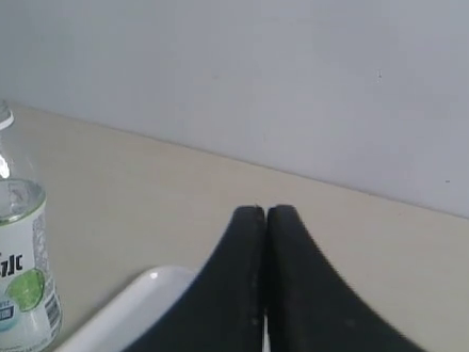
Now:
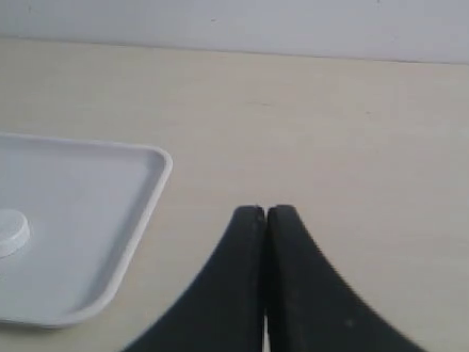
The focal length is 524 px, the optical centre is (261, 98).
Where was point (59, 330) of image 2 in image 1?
out of view
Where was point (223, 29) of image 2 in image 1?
[456, 195]
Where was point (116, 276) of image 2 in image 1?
out of view
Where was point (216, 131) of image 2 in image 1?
[447, 340]
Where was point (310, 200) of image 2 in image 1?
out of view
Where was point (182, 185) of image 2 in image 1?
out of view
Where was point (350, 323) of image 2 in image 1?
on the gripper
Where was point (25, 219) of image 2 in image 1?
out of view
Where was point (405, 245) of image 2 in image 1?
out of view
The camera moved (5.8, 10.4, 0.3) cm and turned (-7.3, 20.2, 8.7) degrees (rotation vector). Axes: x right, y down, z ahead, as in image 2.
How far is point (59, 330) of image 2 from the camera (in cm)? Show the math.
In image 1: out of view, so can't triangulate
Depth ~ 32.0 cm
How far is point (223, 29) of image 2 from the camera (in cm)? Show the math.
In image 1: (456, 195)
Lens distortion: small
Corrected for the turn = (456, 195) rotated by (7.3, -20.2, -8.7) degrees = (269, 108)
Disparity in y = 108 - 29 = 79 px
Pixels from centre = 108 - 98 = 10 px
Depth = (focal length * move down - pixels from centre * move ahead) / disparity = (524 * 10.4 - 10 * 0.3) / 79 = (5449.6 - 3) / 79 = 5446.6 / 79 = 68.9 cm
